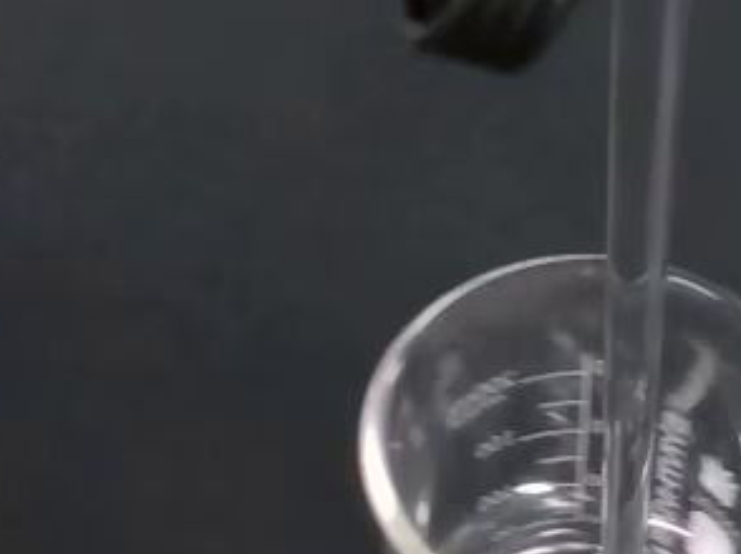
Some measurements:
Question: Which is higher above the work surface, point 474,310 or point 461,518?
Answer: Point 474,310

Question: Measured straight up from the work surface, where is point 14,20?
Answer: Approx. 0.0 in

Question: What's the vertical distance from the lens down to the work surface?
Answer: Approx. 11.0 in

